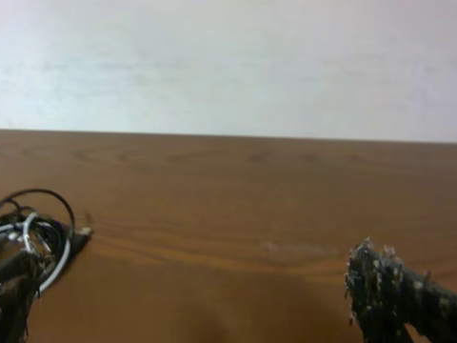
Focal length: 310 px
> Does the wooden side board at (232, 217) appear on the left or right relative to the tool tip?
right
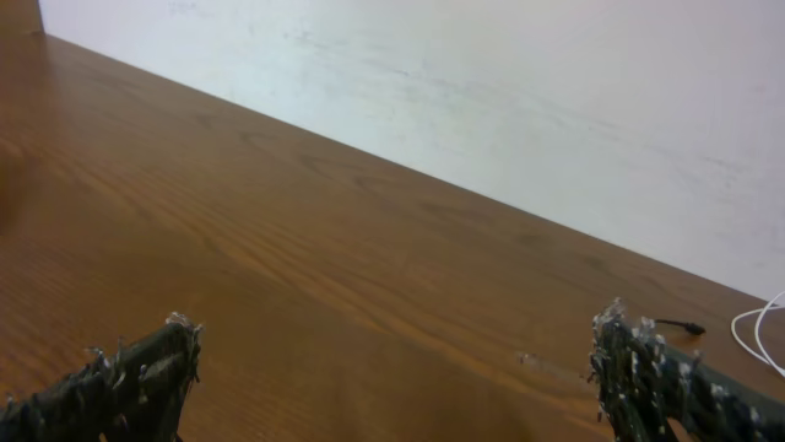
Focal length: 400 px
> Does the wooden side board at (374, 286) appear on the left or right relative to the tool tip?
left
